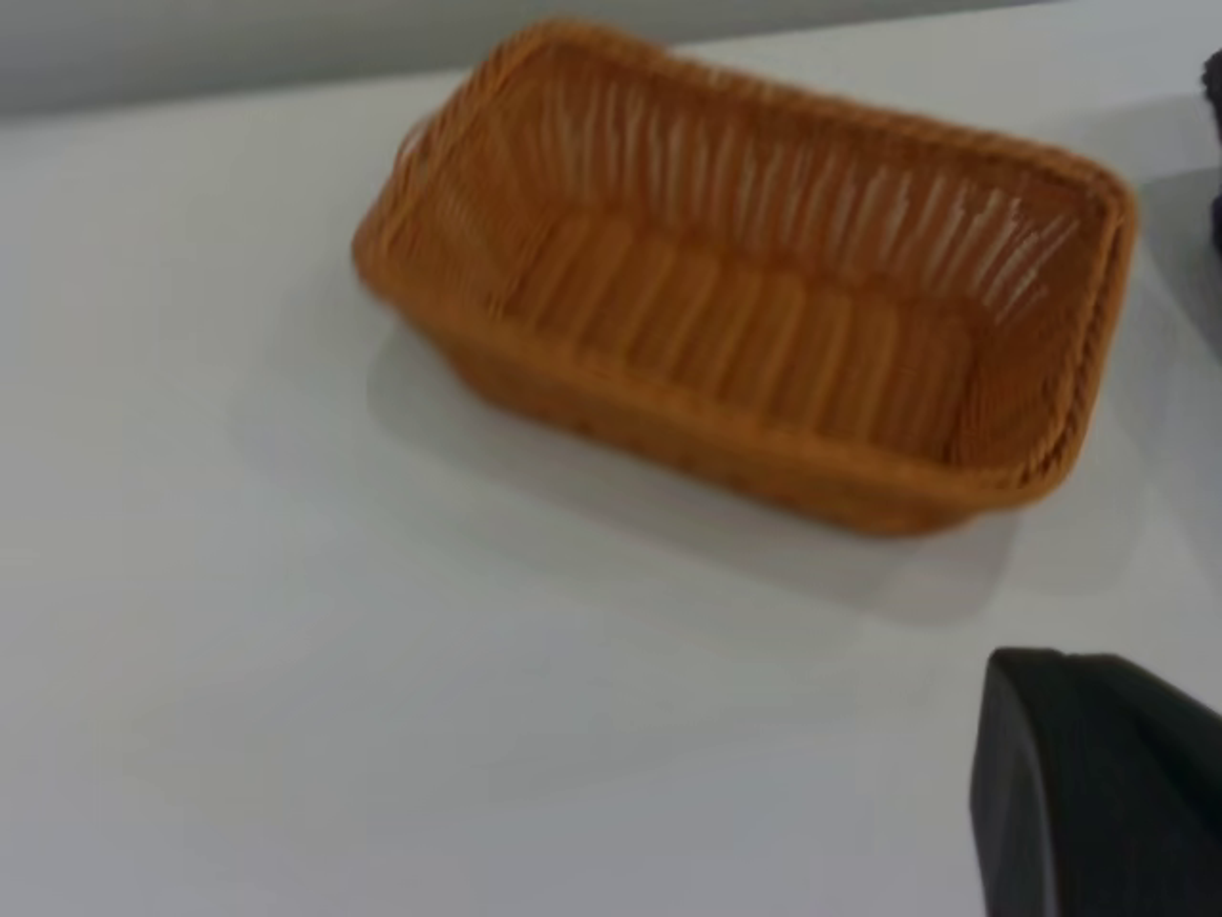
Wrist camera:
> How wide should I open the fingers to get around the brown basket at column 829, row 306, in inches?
7.4 in
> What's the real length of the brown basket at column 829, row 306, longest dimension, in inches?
11.8 in
